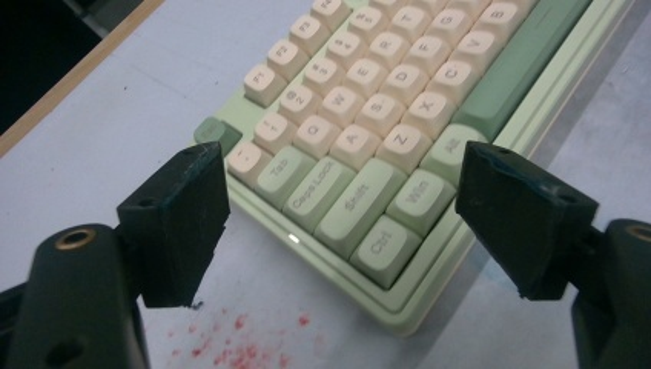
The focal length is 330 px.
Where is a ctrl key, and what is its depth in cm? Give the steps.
Location: (387, 248)
Opposite edges: (368, 275), (402, 226)
Span in pixels = sqrt((402 - 368)**2 + (275 - 226)**2) = 60 px
Actual span ~ 2.1 cm
Distance = focal length * actual span / span in pixels = 330 * 2.1 / 60 = 11.6 cm
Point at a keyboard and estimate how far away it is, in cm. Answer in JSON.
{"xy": [393, 80], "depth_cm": 15.0}
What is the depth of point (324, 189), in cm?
13.6
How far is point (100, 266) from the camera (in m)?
0.063
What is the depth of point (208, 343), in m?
0.154
